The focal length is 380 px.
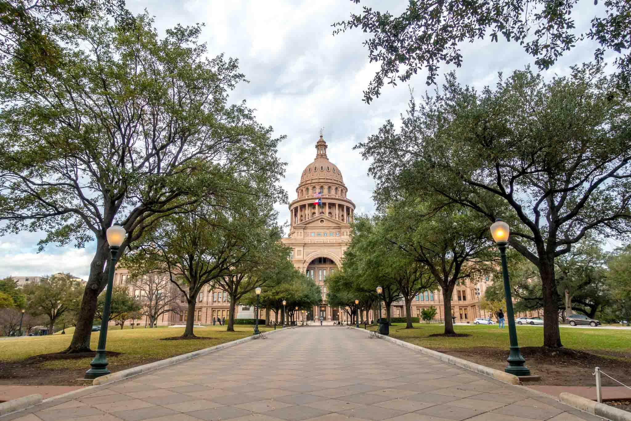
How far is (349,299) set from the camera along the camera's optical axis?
2303 inches

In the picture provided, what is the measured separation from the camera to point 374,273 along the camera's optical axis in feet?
109

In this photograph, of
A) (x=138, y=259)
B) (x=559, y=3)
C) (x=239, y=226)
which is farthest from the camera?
(x=138, y=259)

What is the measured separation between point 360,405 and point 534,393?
358 centimetres

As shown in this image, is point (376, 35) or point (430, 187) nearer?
point (376, 35)

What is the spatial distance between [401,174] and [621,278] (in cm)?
3943

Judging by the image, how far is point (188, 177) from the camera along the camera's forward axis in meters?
15.6

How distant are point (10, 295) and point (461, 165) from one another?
69163mm

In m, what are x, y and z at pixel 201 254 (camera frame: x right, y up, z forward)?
(-8.15, -3.16, 26.88)

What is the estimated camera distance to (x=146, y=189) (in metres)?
14.8

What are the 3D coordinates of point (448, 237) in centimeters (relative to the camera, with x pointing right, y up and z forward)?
(795, -162, 2252)

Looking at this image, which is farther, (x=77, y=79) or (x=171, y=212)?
(x=171, y=212)

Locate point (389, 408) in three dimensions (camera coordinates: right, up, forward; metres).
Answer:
(1.22, -3.26, 6.23)

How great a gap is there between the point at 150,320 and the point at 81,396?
6594 cm

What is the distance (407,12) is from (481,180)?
10.0m

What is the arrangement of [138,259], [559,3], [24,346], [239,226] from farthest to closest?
[138,259] → [24,346] → [239,226] → [559,3]

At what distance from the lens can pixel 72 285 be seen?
5975cm

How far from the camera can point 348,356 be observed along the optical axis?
14.9 metres

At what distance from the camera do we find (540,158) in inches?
526

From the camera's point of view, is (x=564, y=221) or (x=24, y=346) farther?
(x=24, y=346)

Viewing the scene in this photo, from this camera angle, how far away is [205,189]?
1567 centimetres

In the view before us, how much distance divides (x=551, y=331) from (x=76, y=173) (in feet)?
66.5

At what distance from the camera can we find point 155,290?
68062mm
